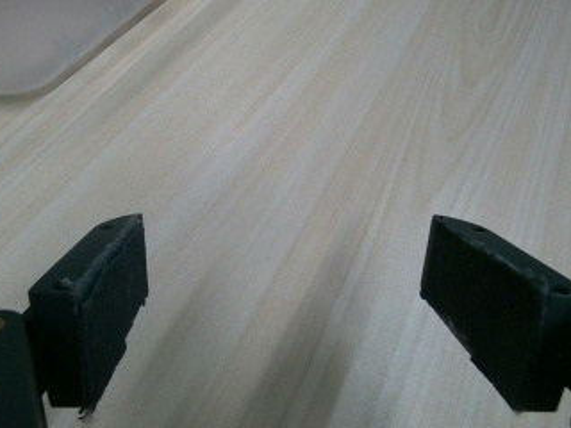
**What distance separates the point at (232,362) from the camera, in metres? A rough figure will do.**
about 0.12 metres

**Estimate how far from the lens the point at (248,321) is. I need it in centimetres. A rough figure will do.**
about 13 centimetres

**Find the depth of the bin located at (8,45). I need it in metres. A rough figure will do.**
about 0.16 metres

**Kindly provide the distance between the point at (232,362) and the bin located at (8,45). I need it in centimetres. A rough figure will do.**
about 17 centimetres

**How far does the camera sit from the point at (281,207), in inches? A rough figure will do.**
about 6 inches

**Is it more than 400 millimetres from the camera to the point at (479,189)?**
no

